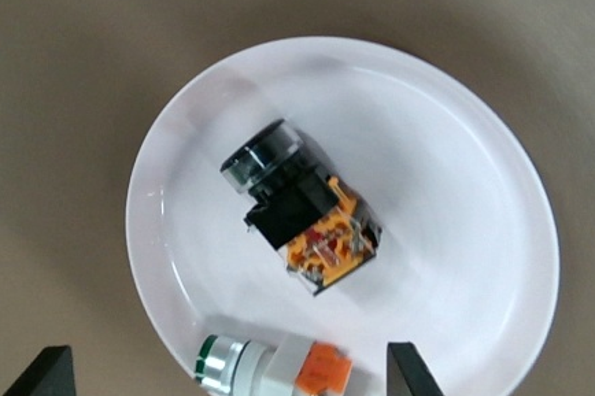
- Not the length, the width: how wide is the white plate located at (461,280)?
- ~0.180 m
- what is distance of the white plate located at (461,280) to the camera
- ~0.223 m
